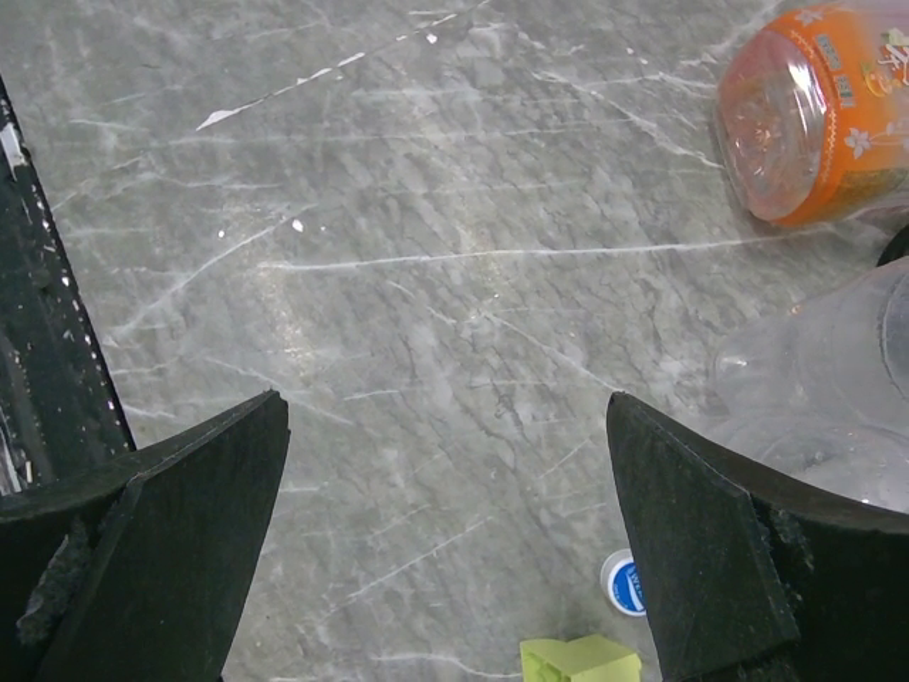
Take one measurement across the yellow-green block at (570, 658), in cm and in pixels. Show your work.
True size ≈ 5.9 cm
Edges: (521, 658), (638, 658)
Size in pixels = 638 - 521 = 117 px
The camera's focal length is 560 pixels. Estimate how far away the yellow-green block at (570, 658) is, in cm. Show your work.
Distance from the camera = focal length * true size / size in pixels = 560 * 5.9 / 117 = 28.2 cm
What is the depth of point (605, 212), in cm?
32.4
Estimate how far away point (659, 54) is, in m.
0.34
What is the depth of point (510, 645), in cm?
29.3
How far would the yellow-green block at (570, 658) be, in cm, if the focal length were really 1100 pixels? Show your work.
Distance from the camera = focal length * true size / size in pixels = 1100 * 5.9 / 117 = 55.5 cm
